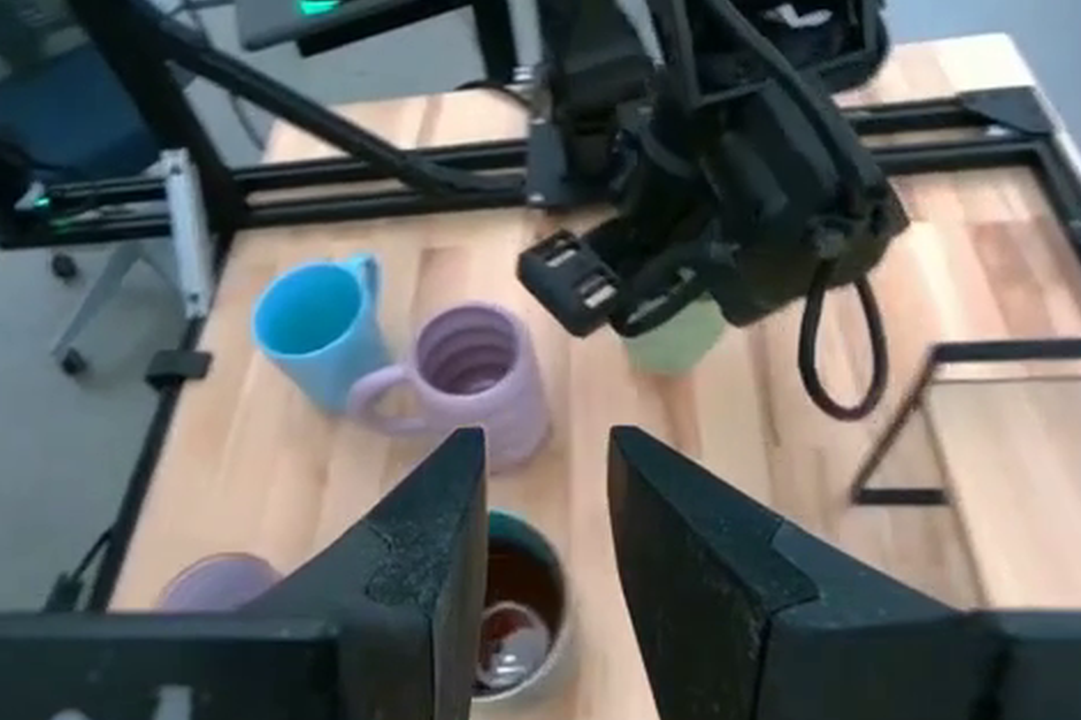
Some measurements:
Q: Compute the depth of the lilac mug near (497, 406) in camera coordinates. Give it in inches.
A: About 18.7 inches
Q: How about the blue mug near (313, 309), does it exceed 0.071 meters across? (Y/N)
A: Y
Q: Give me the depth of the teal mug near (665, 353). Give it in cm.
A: About 53.1 centimeters
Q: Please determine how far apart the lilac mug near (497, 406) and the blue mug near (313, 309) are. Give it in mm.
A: About 191 millimeters
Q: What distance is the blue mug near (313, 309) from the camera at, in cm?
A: About 58.7 centimeters
